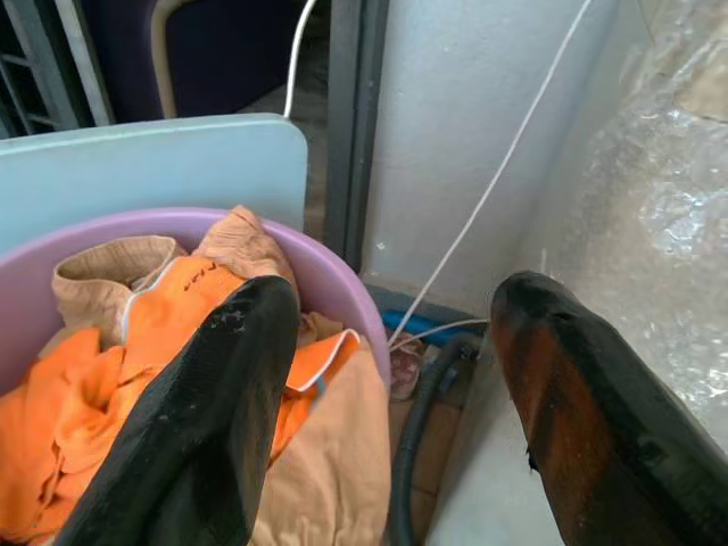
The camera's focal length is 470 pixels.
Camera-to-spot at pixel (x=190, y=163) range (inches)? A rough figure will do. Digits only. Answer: 17
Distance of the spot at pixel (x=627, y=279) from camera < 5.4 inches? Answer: nope
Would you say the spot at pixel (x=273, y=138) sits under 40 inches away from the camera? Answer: yep
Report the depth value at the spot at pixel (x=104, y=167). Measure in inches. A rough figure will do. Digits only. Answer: 15
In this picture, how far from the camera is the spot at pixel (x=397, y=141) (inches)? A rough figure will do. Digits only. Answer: 35
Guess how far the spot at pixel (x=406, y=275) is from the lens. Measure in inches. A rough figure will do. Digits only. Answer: 42
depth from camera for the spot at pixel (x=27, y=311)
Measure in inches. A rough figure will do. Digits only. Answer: 14
